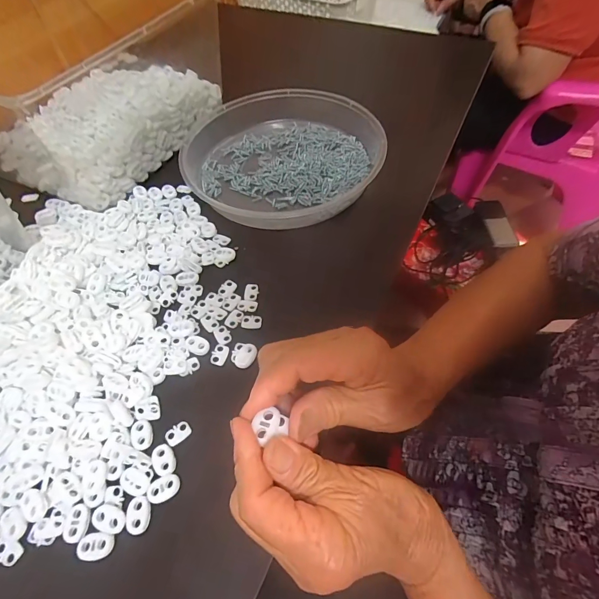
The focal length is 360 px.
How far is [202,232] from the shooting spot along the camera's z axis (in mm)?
386

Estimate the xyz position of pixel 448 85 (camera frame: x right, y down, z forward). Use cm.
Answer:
(32.7, -47.1, 79.2)

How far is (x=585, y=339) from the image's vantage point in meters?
0.25

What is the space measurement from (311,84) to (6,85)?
0.65 m

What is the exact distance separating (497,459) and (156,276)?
1.101 ft

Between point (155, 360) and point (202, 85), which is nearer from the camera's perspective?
point (155, 360)

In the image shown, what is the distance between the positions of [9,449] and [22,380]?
0.166ft

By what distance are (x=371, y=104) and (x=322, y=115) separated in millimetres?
508

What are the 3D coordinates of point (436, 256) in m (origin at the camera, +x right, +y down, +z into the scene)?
(0.287, -0.090, 0.756)

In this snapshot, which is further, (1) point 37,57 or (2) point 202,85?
(1) point 37,57

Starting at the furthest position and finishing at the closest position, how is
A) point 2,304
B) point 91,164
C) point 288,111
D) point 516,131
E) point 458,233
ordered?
point 516,131
point 458,233
point 288,111
point 91,164
point 2,304

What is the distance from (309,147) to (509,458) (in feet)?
1.30

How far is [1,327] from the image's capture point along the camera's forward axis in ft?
1.00

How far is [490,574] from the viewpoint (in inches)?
10.37

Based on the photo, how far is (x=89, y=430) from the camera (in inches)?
10.65

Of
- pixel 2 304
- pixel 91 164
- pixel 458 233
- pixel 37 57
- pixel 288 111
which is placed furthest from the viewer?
pixel 458 233

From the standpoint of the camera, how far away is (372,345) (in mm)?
205

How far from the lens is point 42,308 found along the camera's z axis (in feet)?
1.05

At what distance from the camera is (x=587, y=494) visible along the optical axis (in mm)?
208

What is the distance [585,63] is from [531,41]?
14.8 cm

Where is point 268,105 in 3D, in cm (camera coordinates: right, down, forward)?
(-4.2, -26.4, 48.9)

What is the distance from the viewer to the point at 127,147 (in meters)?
0.40

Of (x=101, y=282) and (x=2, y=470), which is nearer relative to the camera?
(x=2, y=470)
